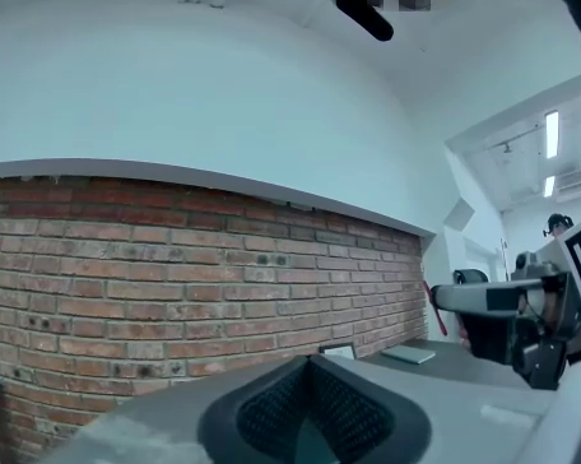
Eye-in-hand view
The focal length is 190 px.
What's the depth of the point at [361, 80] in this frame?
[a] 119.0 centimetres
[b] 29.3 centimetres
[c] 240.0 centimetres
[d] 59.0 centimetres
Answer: a
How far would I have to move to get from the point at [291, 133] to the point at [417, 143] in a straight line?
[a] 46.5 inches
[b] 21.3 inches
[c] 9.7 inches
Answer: a
